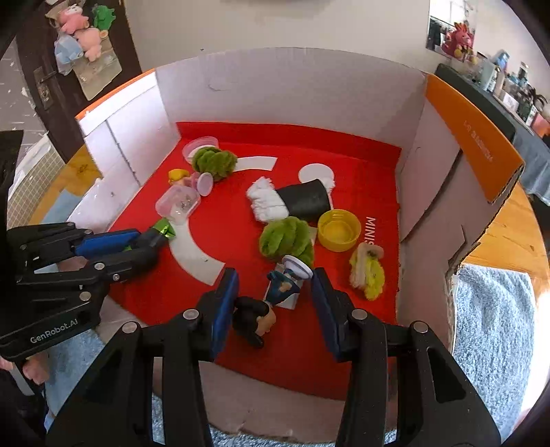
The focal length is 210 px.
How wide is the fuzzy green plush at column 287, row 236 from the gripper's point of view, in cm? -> 3 cm.
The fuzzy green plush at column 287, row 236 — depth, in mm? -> 124 mm.
